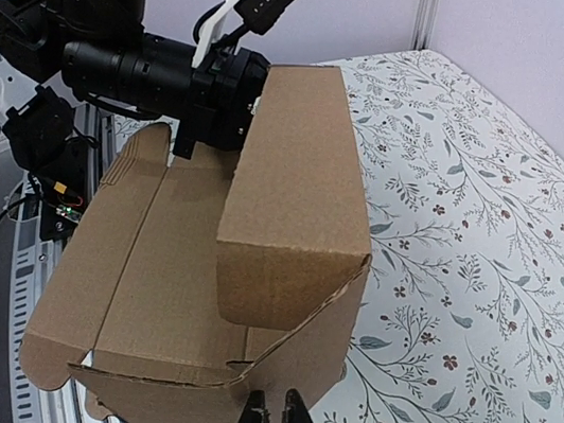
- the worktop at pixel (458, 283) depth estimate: 0.371m
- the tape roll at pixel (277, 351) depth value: Not in view
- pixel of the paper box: (166, 272)
